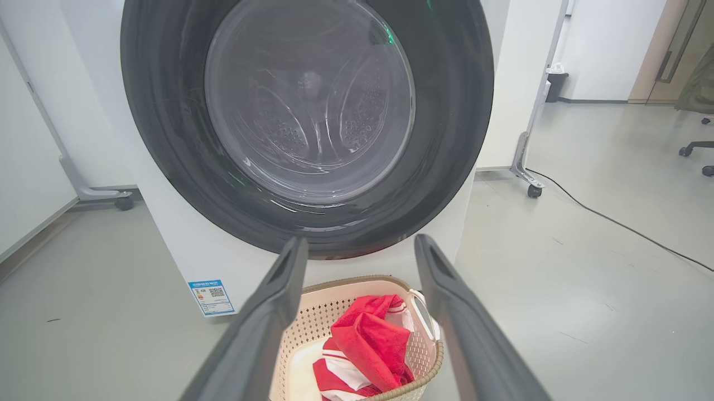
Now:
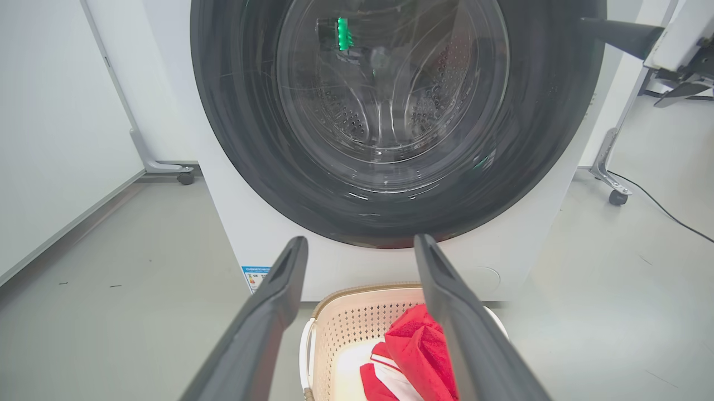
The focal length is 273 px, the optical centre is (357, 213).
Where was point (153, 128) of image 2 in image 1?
[85, 154]
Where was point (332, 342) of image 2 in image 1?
[286, 344]
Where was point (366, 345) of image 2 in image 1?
[318, 343]
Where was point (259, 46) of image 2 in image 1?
[190, 74]
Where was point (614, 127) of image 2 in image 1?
[525, 131]
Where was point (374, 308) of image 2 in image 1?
[322, 306]
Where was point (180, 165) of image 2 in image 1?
[117, 190]
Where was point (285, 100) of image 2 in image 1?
[220, 122]
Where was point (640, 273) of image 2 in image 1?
[555, 253]
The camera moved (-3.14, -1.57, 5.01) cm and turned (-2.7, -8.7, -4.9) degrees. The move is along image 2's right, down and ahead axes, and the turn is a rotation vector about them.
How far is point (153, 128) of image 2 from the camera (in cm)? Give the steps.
Match in image 1: (85, 154)
Lens distortion: too large to triangulate
Estimated depth: about 100.6 cm
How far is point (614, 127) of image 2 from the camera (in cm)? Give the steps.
Match in image 1: (525, 131)
Lens distortion: too large to triangulate
Estimated depth: about 95.8 cm
